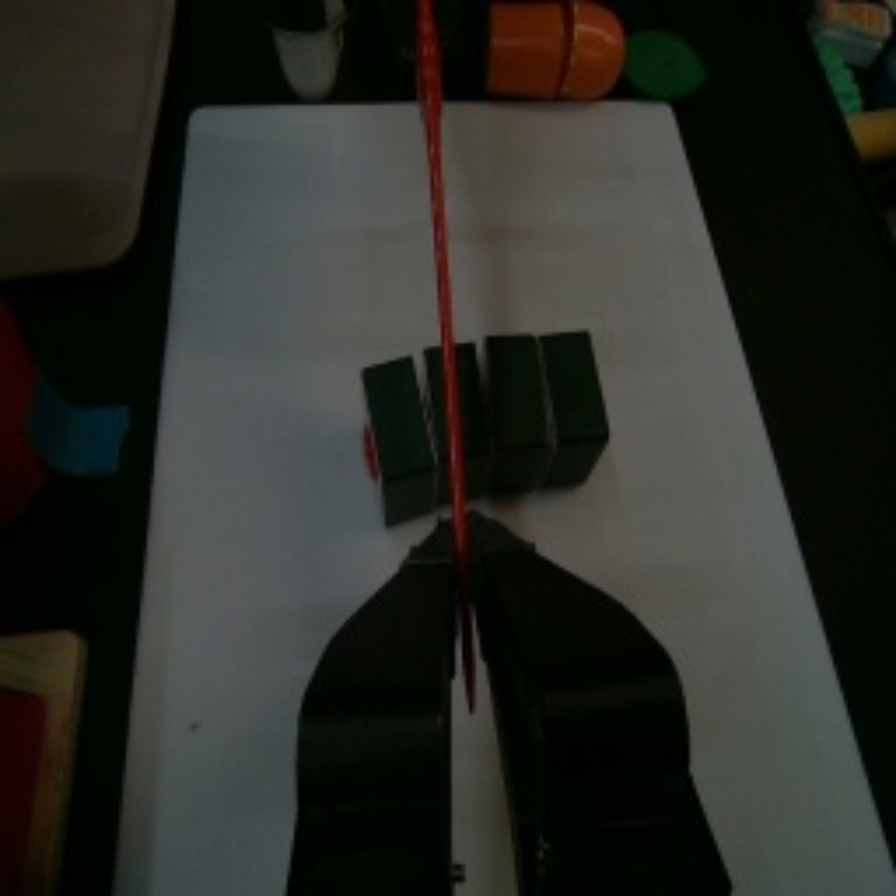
Question: For my lab report, what is the width of the block seen at (407,463)? Roughly is fine.
Answer: 0.02 m

Question: In this picture, how far from the camera is the block seen at (407,463)? Roughly is fine.
Answer: 0.18 m

